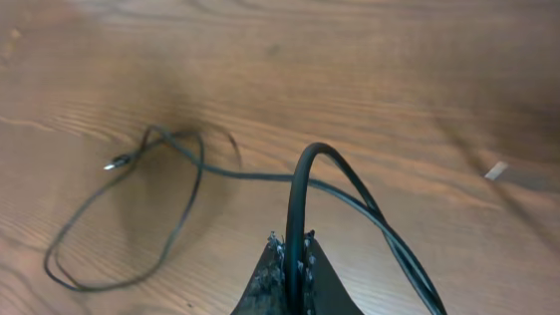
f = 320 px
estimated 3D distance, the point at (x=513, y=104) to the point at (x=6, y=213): 76.2 cm
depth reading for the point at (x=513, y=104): 28.3 cm
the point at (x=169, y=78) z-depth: 48.2 cm
